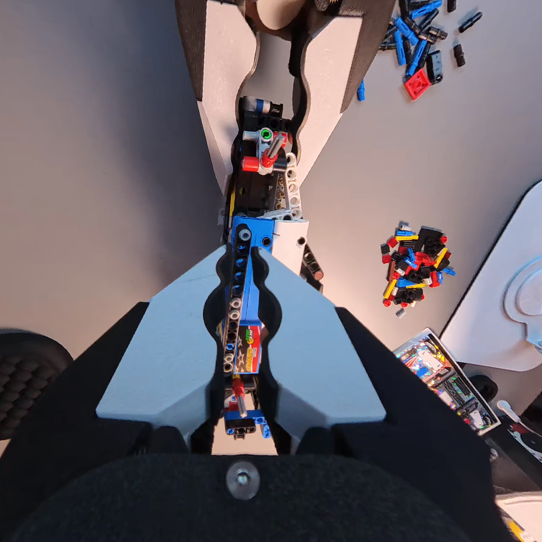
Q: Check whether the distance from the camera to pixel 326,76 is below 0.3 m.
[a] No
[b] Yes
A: [b] Yes
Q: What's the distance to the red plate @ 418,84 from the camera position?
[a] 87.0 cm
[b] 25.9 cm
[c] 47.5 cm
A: [b] 25.9 cm
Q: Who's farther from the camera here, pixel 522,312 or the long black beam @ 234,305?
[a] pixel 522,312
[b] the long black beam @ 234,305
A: [a] pixel 522,312
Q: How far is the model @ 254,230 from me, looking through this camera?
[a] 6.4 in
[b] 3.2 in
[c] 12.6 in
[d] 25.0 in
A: [a] 6.4 in
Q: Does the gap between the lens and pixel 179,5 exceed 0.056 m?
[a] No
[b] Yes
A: [b] Yes
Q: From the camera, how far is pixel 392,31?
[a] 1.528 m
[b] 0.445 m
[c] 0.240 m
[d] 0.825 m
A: [c] 0.240 m
